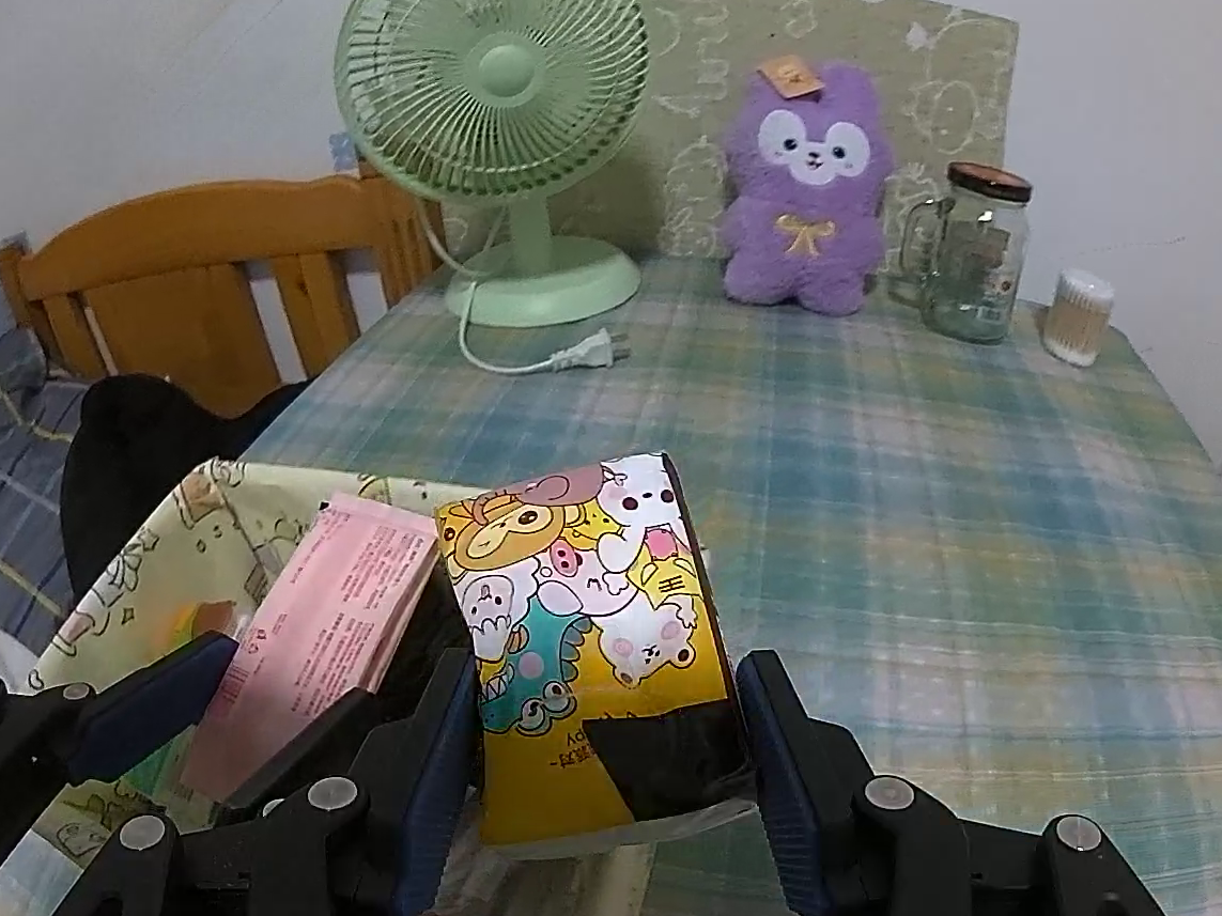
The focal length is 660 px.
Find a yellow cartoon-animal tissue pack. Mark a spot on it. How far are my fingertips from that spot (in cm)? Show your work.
Where the fingertips would meet: pixel (615, 683), depth ≈ 12.9 cm
Yellow cartoon-animal tissue pack: pixel (582, 592), depth ≈ 11.8 cm
Forward = object depth - fingertip depth = 11.8 - 12.9 = -1.1 cm
Right of the fingertips ≈ -0.6 cm
Down from the fingertips ≈ -2.0 cm
Distance = √(forward² + right² + down²) = √((-1.1)² + (-0.6)² + (-2.0)²) = 2.4 cm
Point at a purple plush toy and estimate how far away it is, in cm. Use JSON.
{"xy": [807, 162], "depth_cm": 46.0}
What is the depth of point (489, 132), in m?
0.382
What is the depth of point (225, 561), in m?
0.240
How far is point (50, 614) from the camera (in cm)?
59.5
